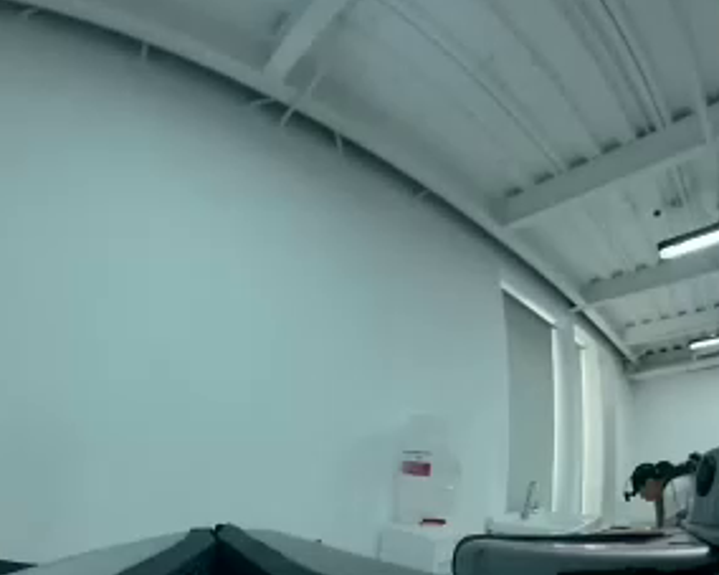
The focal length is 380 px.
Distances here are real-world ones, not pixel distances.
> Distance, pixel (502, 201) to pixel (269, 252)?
2.1 m
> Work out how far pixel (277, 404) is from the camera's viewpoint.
1.4 m
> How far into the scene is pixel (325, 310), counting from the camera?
1.7 m
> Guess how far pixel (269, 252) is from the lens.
1.6 m
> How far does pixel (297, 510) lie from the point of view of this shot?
1.3 m
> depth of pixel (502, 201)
3.0 m
